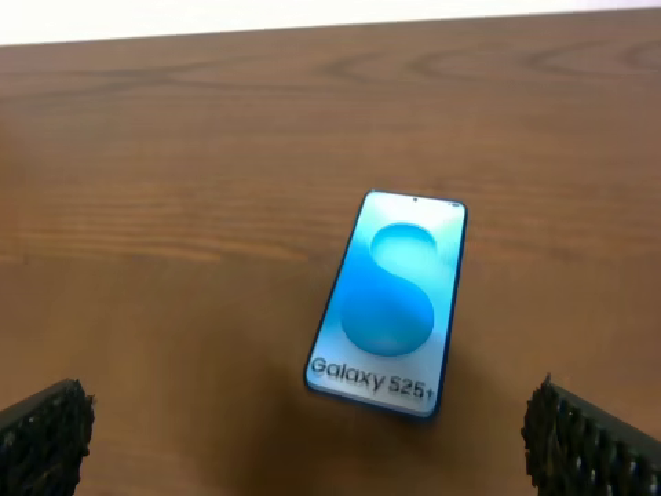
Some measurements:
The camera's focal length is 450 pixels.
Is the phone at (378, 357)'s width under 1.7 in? no
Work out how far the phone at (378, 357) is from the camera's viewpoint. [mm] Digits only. 250
